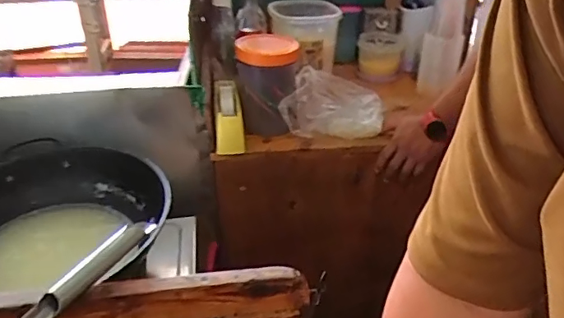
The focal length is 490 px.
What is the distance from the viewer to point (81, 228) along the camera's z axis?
2.321ft

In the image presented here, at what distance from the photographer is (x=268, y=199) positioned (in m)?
1.017

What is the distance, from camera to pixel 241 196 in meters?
1.005

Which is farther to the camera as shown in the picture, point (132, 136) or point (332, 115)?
point (332, 115)

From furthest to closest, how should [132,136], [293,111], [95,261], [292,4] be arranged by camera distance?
[292,4], [293,111], [132,136], [95,261]

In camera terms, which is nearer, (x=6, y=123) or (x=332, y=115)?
(x=6, y=123)

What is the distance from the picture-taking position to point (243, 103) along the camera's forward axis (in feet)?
3.164

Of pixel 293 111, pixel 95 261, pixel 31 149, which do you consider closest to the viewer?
pixel 95 261

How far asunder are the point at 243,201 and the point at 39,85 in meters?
0.906

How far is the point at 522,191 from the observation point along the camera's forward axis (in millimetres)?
289

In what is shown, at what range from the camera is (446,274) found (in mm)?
351

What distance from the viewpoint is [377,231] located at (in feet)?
3.482

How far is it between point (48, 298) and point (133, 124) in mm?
462

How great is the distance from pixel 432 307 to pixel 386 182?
2.193ft

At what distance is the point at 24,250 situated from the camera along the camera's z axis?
672mm

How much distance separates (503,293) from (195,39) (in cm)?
69.6

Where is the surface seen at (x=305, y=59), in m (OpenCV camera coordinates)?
(0.056, -0.237, 1.180)

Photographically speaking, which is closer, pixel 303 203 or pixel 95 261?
pixel 95 261

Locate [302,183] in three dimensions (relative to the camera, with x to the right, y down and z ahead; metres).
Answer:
(0.041, 0.051, 1.013)

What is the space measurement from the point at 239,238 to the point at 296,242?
0.123 m

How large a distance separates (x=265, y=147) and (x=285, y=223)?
174 millimetres

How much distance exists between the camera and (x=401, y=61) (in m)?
1.321

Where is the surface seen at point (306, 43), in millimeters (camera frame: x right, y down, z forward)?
(56, -266, 1141)
